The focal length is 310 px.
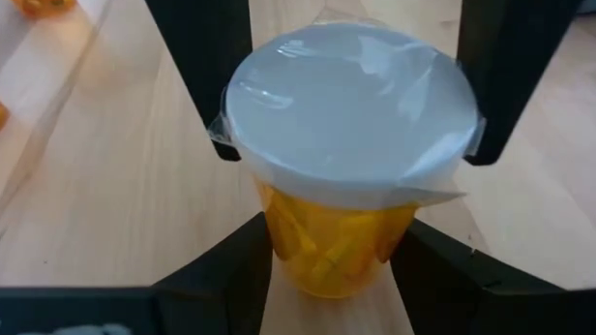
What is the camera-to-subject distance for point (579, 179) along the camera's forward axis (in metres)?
0.138

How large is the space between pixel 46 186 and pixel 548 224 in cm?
21.2

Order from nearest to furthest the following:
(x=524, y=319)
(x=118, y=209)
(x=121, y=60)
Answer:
(x=524, y=319), (x=118, y=209), (x=121, y=60)

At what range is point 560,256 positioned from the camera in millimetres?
117

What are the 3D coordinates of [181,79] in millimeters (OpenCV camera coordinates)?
(-67, -51, 180)

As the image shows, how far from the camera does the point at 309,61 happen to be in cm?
6.2

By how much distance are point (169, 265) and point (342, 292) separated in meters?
0.064

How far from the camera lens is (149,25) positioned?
8.50 inches

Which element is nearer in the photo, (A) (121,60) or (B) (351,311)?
(B) (351,311)

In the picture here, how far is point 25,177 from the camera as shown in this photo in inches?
5.44

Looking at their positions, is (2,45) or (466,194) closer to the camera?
(466,194)

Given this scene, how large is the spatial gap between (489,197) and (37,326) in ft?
0.484

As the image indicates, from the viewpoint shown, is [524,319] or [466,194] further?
[466,194]

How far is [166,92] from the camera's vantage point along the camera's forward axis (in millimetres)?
173

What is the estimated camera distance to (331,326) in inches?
4.03

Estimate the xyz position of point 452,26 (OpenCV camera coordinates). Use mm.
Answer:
(106, -97, 215)

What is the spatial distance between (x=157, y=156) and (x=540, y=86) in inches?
8.26

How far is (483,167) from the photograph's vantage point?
0.467 ft

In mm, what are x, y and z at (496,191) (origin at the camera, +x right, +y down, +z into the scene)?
(86, 10, 135)

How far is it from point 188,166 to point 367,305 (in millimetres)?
95

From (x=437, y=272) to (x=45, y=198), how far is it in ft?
0.499

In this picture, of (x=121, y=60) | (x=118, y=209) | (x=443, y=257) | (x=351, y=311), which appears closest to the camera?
(x=443, y=257)

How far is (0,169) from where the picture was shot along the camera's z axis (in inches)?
5.54
